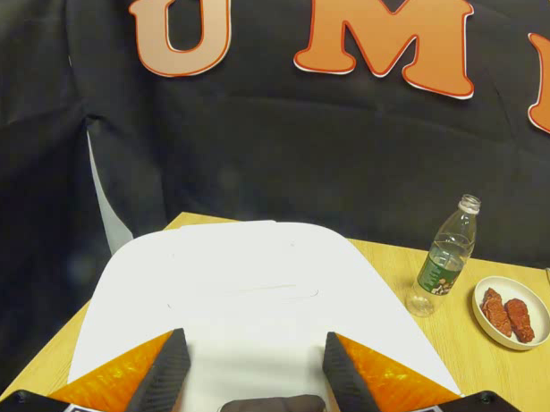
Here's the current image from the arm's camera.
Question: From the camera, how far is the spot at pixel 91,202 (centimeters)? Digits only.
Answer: 78.5

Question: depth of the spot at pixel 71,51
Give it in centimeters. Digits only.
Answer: 55.1

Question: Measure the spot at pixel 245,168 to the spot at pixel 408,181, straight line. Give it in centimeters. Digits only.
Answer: 35.3

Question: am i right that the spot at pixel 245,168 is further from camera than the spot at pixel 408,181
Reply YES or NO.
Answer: YES

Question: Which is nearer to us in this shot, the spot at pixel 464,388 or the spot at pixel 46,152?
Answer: spot at pixel 464,388

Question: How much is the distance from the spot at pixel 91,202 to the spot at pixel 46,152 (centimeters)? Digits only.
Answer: 26.9

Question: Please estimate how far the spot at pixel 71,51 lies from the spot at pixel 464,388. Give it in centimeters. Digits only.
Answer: 118.3

